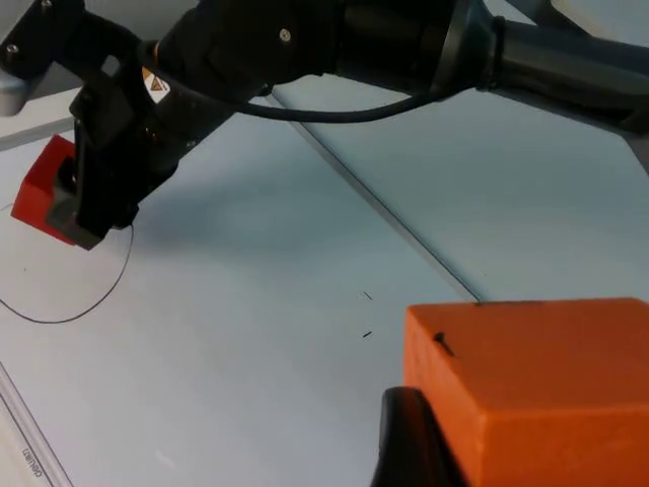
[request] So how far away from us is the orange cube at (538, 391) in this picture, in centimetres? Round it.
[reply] about 9 cm
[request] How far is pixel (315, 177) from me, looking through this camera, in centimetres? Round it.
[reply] about 66 cm
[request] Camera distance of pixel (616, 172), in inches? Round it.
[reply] about 31 in
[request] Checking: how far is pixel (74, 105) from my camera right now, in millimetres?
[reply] about 390 mm
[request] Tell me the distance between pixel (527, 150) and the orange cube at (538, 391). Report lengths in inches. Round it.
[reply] about 29 in
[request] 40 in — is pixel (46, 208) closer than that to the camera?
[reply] yes
